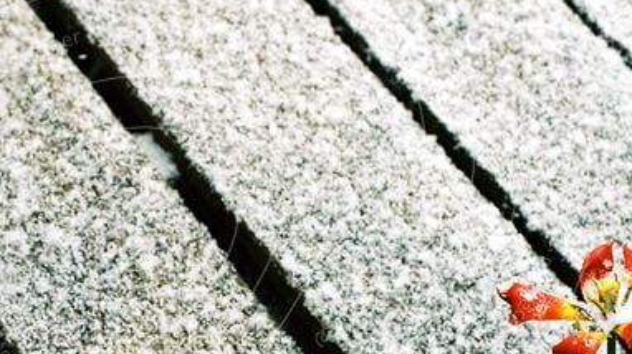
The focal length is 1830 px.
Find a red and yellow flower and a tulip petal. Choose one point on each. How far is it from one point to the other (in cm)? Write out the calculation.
Red and yellow flower: pixel (606, 301), depth ≈ 100.3 cm
Tulip petal: pixel (536, 305), depth ≈ 100.9 cm
Offset across the image ≈ 3.7 cm
Depth offset = 100.9 - 100.3 = 0.6 cm
Straight-line distance = √(offset across the image² + depth offset²) = √(3.7² + 0.6²) = 3.7 cm
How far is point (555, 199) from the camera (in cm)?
130.8
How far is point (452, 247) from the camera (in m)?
1.282
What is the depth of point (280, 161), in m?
1.321
